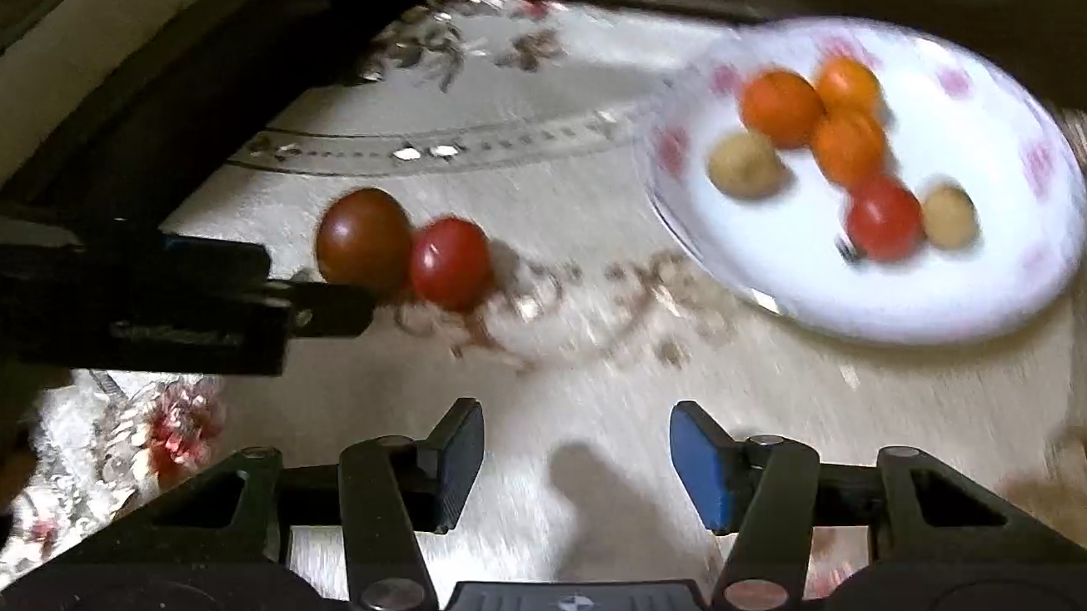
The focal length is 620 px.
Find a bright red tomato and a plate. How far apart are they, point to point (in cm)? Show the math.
Bright red tomato: at (448, 265), depth ≈ 21.9 cm
Plate: at (961, 122), depth ≈ 23.4 cm
Offset in the image plane ≈ 22.8 cm
Depth offset = 23.4 − 21.9 = 1.5 cm
Distance = √(offset in the image plane² + depth offset²) = √(22.8² + 1.5²) = 22.8 cm
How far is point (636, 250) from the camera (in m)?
0.24
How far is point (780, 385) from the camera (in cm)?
19.0
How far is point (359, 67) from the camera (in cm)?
37.1
